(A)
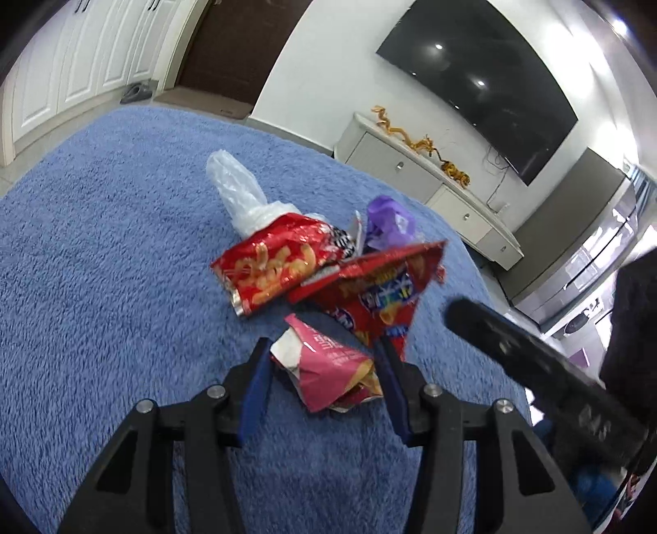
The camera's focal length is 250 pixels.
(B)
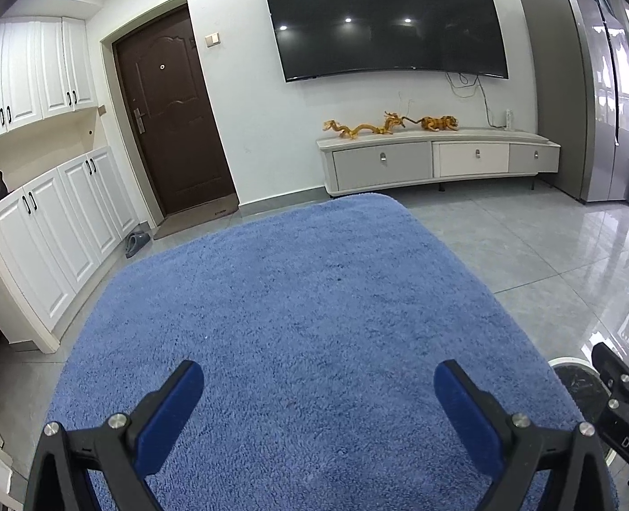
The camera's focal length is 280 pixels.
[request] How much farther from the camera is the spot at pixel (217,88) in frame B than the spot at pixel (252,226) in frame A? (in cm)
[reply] 124.7cm
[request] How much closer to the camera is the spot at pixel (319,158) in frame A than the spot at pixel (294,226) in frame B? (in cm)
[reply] 13.2cm
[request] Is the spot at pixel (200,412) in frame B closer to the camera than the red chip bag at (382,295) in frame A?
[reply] No
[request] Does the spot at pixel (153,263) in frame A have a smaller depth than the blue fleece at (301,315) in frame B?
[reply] Yes
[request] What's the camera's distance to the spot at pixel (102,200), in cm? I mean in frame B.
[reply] 166.9cm
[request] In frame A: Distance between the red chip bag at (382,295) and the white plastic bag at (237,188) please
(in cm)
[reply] 10.7cm
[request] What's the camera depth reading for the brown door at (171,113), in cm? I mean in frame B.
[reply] 191.0cm
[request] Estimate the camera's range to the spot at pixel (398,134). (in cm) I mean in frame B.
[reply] 142.1cm
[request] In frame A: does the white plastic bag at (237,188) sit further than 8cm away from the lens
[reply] Yes
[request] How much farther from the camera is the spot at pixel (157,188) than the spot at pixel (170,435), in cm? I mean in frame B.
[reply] 217.7cm
